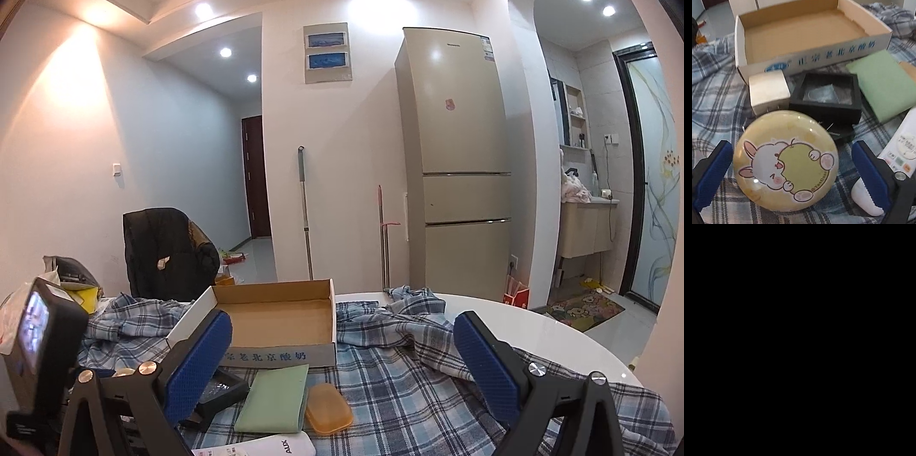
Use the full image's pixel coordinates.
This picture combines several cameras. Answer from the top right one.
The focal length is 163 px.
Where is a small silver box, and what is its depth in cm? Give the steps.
Pixel: (767, 90)
Edges: (750, 96), (787, 87)
Size in pixels = √((787 − 750)² + (96 − 87)²) = 38 px
Real size ≈ 4.4 cm
Depth = focal length × real size / size in pixels = 163 × 4.4 / 38 = 18.9 cm
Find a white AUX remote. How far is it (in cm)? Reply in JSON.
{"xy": [909, 143], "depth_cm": 12.3}
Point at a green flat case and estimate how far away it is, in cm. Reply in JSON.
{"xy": [885, 87], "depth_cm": 16.8}
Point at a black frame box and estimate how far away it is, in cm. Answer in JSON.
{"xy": [828, 93], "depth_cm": 17.6}
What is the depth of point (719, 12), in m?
2.880
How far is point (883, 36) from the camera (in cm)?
20.7
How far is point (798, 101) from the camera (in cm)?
15.1
